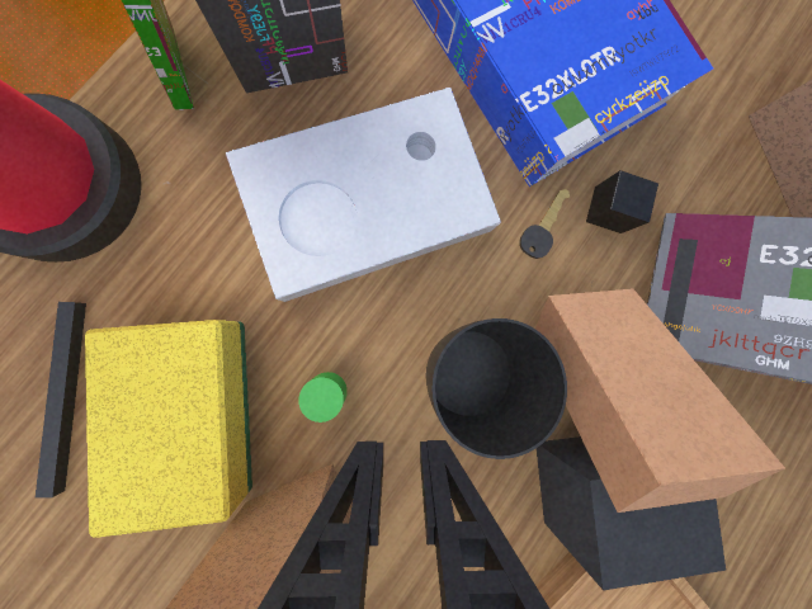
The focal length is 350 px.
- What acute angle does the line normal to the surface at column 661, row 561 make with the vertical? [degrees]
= 0
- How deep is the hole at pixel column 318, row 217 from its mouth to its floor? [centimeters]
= 0.4
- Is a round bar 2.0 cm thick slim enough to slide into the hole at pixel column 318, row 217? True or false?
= true
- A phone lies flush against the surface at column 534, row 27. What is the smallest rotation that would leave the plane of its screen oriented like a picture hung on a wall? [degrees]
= 90
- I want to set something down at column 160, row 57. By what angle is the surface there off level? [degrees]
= 90
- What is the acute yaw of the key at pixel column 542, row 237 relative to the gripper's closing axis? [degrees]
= 57
